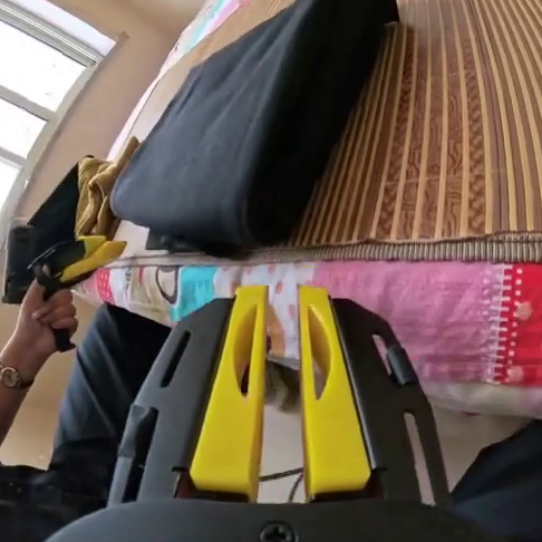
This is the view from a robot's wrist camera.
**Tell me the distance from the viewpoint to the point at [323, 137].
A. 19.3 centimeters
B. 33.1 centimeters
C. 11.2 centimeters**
A.

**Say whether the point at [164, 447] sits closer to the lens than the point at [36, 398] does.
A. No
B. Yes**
B.

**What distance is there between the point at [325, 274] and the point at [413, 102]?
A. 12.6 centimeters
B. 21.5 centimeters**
A.

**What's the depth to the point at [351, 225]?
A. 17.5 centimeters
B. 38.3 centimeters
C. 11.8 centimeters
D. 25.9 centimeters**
A.

